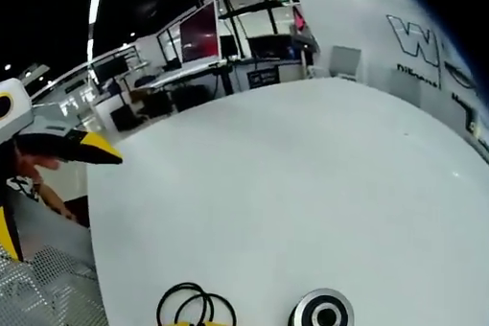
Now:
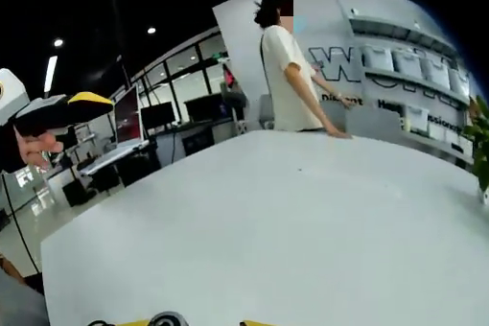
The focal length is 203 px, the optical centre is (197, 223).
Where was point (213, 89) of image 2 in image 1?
[279, 30]
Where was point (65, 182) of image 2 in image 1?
[113, 108]
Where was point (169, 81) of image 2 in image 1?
[229, 17]
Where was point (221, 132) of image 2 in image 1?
[288, 73]
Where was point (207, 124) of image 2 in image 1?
[274, 62]
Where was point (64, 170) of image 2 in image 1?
[113, 96]
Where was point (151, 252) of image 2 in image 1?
[262, 183]
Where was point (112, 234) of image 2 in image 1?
[194, 153]
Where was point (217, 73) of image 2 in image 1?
[283, 15]
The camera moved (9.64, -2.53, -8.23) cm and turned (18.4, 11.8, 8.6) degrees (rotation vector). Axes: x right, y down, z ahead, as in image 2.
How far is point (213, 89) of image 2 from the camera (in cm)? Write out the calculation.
Match in image 1: (279, 30)
Lens distortion: too large to triangulate
Depth by eye ≈ 314.2 cm
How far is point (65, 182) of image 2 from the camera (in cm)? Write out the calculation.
Match in image 1: (113, 108)
Lens distortion: too large to triangulate
Depth by eye ≈ 326.4 cm
